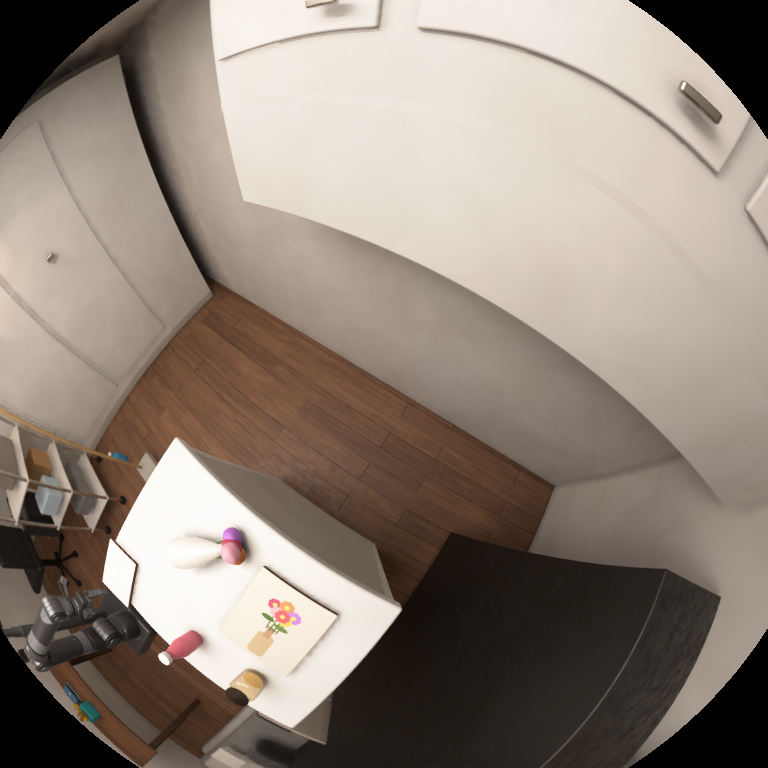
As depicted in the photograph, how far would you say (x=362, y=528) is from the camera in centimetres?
159.7

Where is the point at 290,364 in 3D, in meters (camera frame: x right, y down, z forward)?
(-0.721, -0.150, 2.029)

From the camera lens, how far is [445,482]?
1.762m

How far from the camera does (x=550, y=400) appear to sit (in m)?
1.134

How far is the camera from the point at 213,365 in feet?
6.458

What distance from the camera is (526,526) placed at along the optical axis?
1.649 meters

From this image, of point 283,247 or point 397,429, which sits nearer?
point 283,247

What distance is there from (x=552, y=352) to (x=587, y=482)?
3.867 ft

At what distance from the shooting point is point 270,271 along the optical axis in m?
1.625

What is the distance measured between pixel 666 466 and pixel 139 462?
3.522 metres

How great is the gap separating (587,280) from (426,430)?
163.7 cm

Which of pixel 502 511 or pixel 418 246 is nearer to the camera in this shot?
pixel 418 246

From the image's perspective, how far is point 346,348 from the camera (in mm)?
1931

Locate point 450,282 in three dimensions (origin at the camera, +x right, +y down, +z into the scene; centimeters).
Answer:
(25.1, -38.3, 96.6)

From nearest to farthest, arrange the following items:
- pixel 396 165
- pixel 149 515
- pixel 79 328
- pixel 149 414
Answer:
pixel 396 165
pixel 149 515
pixel 79 328
pixel 149 414

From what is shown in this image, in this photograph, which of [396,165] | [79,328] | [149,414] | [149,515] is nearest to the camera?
[396,165]

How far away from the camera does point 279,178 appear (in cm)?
51.1

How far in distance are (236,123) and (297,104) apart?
0.766 feet

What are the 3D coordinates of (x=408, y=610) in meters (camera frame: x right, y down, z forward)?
(0.149, 1.380, 1.268)

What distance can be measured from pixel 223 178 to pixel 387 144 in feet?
4.455

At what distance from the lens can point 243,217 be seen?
126.8 centimetres

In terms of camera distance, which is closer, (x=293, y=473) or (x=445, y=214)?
(x=445, y=214)

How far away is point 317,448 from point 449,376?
99.1 cm
